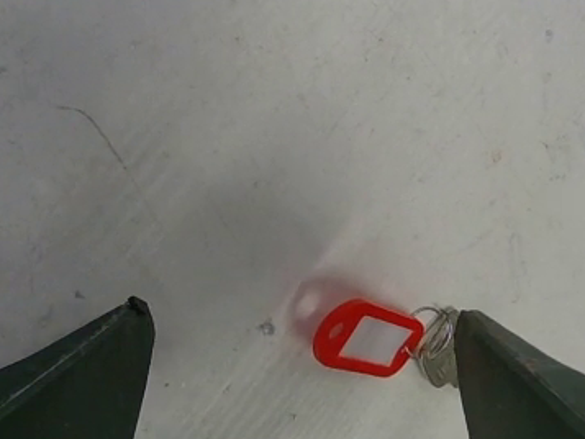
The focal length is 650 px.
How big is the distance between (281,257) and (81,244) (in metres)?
0.05

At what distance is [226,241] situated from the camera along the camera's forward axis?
17.0 centimetres

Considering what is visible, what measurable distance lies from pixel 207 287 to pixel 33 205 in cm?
4.8

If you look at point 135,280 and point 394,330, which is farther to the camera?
point 394,330

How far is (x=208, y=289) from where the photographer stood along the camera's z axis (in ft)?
0.56

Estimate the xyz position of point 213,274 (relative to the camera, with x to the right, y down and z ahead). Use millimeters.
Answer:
(-20, 15, 170)

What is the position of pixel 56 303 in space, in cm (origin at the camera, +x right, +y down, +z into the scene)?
(-5.5, 2.0, 15.3)

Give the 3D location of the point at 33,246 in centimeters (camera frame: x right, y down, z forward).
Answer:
(-5.8, 0.6, 14.8)

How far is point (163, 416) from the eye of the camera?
0.562 feet

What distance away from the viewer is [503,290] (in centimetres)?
22.5

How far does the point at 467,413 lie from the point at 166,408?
81mm

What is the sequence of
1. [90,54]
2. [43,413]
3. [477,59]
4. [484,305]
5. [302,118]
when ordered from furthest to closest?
[484,305] → [477,59] → [302,118] → [90,54] → [43,413]

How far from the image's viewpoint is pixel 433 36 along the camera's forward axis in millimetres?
189

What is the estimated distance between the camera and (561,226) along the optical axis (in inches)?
9.17

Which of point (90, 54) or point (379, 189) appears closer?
point (90, 54)

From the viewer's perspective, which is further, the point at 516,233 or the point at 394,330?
the point at 516,233

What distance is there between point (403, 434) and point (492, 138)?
0.10 m

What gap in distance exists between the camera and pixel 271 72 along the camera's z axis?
167 mm

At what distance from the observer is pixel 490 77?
0.20m

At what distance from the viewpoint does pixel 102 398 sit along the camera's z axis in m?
0.12

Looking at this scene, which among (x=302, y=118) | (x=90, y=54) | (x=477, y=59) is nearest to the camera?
(x=90, y=54)

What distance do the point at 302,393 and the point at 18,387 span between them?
4.25 inches

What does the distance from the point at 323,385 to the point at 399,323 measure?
30 millimetres
